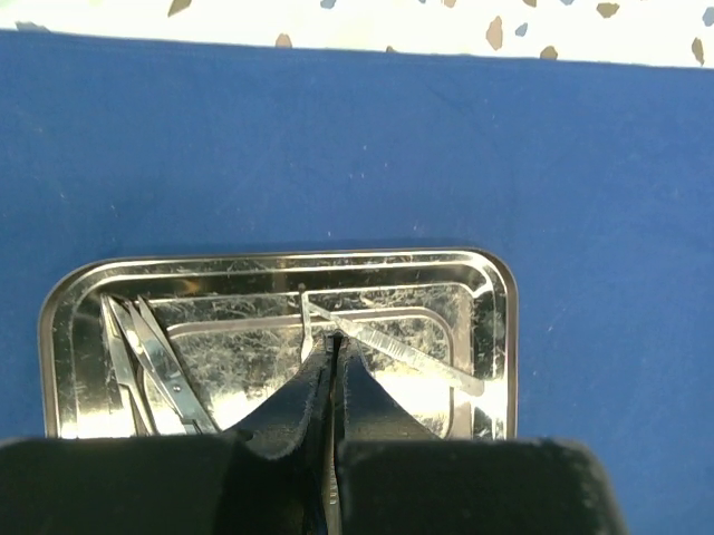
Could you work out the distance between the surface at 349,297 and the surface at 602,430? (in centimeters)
approximately 20.2 cm

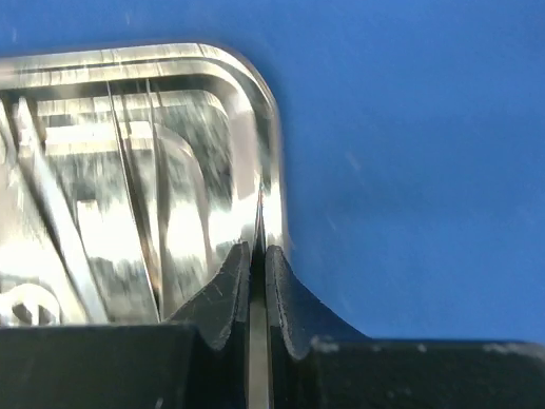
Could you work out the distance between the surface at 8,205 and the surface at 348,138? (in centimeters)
approximately 15.7 cm

